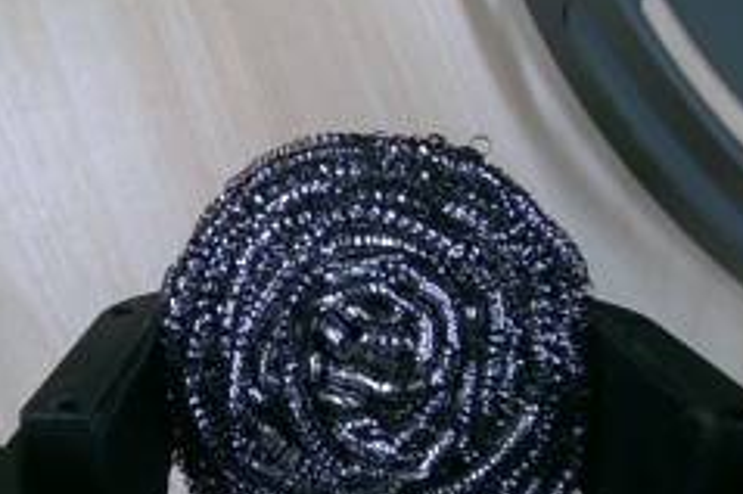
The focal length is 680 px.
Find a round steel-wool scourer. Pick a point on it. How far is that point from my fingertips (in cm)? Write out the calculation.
Where the fingertips would meet: at (354, 328), depth ≈ 11.2 cm
Round steel-wool scourer: at (377, 287), depth ≈ 6.9 cm
Ahead = object depth - fingertip depth = 6.9 - 11.2 = -4.3 cm
Right of the fingertips ≈ -0.1 cm
Down from the fingertips ≈ -0.7 cm
Distance = √(ahead² + right² + down²) = √((-4.3)² + (-0.1)² + (-0.7)²) = 4.4 cm
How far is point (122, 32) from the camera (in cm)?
19.1
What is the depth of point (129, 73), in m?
0.19
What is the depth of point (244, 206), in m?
0.07
